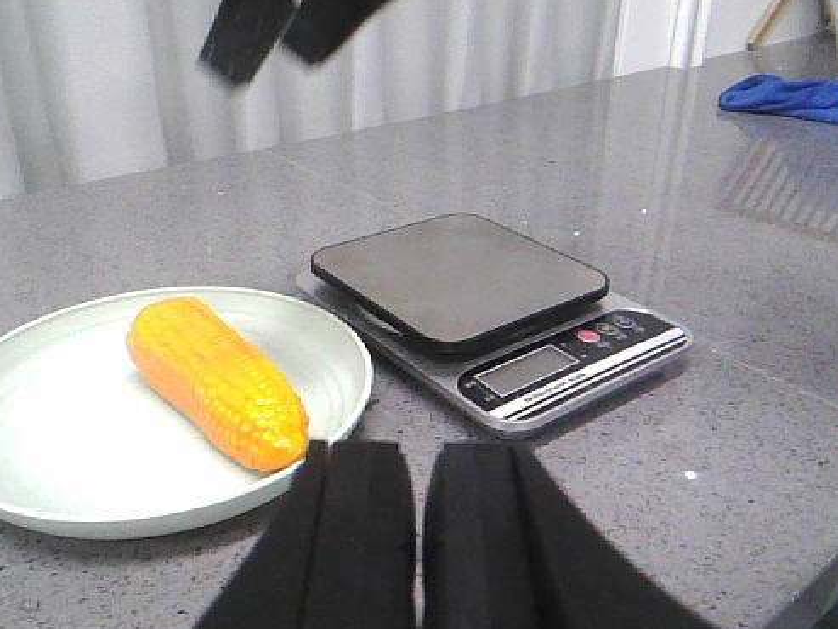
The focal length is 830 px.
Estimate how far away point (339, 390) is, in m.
0.420
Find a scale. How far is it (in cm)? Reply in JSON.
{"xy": [502, 323], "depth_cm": 43.5}
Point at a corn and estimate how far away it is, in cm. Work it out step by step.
Pixel: (208, 371)
Endpoints: (189, 417), (255, 346)
Size in pixels = sqrt((255 - 189)^2 + (417 - 346)^2) = 97 px
Real size: about 4.4 cm
Distance = focal length * real size / size in pixels = 830 * 4.4 / 97 = 37.6 cm
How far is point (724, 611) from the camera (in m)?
0.308
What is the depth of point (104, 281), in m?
0.560
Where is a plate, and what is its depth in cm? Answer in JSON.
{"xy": [50, 430], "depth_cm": 40.1}
